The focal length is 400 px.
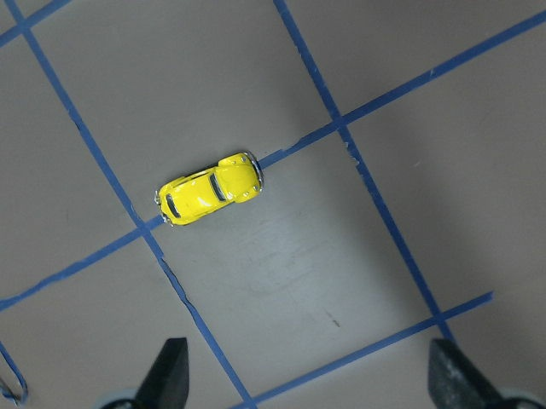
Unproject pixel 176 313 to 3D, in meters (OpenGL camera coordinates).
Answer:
(-0.115, -0.124, -0.458)

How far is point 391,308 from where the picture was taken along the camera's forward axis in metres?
0.441

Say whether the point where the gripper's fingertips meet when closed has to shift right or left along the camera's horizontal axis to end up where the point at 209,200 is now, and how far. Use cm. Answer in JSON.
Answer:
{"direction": "left", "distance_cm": 7.8}

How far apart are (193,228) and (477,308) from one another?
0.324 m

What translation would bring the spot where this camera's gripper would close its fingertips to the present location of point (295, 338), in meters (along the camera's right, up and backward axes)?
(0.011, -0.095, -0.295)

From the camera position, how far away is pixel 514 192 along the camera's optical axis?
407 mm

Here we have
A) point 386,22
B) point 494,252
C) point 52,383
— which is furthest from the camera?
point 52,383

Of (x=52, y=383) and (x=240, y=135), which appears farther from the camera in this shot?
(x=52, y=383)

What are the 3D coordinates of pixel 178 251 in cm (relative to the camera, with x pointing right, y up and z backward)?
(-10.8, -5.1, -44.4)

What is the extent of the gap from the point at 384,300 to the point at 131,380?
0.316 meters

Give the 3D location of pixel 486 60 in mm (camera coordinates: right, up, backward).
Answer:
(205, 141, -384)

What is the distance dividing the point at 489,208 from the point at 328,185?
0.551ft

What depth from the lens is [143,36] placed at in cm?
39.9

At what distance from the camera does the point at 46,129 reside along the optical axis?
0.425m

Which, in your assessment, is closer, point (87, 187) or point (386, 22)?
point (386, 22)

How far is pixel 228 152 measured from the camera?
41.8cm

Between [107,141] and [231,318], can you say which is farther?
[231,318]

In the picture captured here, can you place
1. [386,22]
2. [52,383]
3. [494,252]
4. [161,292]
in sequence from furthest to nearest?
1. [52,383]
2. [161,292]
3. [494,252]
4. [386,22]

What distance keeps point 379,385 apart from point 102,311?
33.4 centimetres

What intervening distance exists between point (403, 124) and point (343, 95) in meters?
0.068

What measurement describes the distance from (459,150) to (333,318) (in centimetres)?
22.5

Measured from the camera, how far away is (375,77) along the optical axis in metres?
0.393

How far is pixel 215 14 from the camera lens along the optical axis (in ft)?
1.283

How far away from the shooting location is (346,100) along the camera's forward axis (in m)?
0.400

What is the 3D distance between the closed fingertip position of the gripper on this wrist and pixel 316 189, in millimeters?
272

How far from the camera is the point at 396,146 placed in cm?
40.5

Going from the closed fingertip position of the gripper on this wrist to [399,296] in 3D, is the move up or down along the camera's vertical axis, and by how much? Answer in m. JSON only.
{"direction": "down", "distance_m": 0.043}
